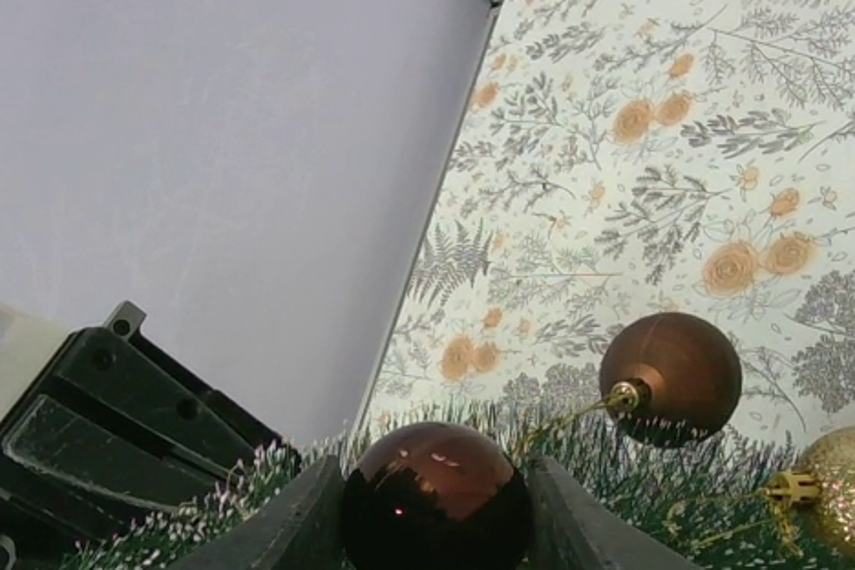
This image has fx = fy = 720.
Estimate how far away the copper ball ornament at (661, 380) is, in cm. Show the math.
Actual span ~ 4.6 cm
Edges: (600, 380), (740, 380)
Apparent span = 740 - 600 = 140 px
Depth = focal length * actual span / apparent span = 720 * 4.6 / 140 = 23.7 cm
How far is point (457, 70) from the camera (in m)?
0.88
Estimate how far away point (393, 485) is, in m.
0.13
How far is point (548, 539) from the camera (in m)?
0.11
